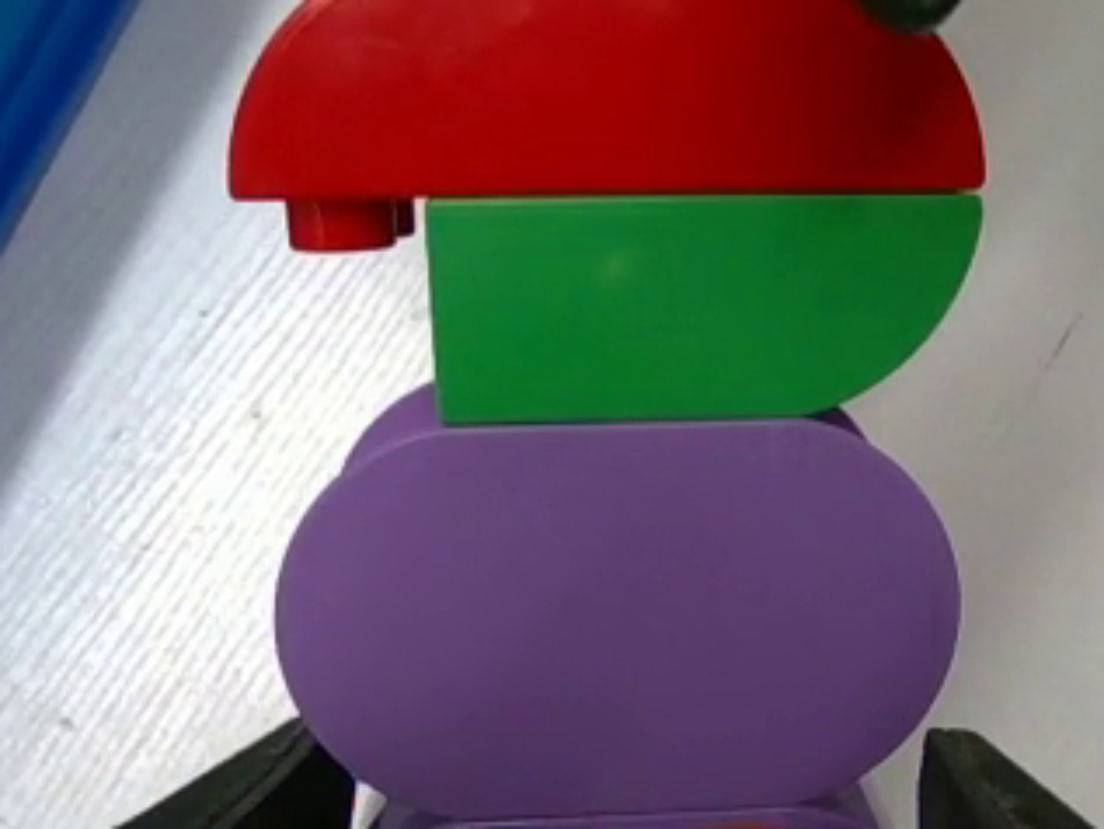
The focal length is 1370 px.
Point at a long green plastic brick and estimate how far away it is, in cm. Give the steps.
Pixel: (586, 311)
Endpoints: (434, 312), (949, 305)
Size in pixels = √((949 - 434)² + (312 - 305)²) = 515 px
Actual size ≈ 4.4 cm
Distance = focal length · actual size / size in pixels = 1370 · 4.4 / 515 = 11.7 cm
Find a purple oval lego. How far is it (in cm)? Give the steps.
Pixel: (548, 618)
Endpoints: (280, 598), (951, 634)
Size in pixels = √((951 - 280)² + (634 - 598)²) = 672 px
Actual size ≈ 6.1 cm
Distance = focal length · actual size / size in pixels = 1370 · 6.1 / 672 = 12.4 cm
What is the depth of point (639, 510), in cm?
12.1
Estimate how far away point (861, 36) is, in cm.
11.0
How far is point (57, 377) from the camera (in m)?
0.29
